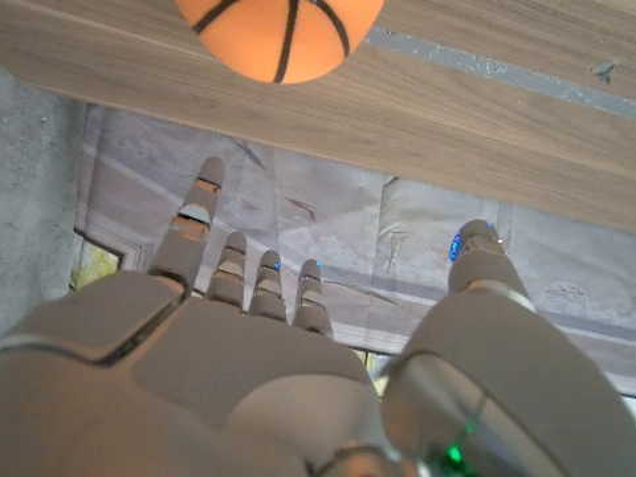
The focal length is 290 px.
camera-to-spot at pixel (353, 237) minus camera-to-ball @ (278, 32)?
Roughly 392 millimetres farther from the camera.
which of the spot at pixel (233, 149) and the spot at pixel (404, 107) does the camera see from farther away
The spot at pixel (233, 149), by depth.
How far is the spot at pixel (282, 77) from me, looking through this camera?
I'd say 156 millimetres.
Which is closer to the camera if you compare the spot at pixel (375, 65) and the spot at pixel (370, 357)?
The spot at pixel (375, 65) is closer to the camera.
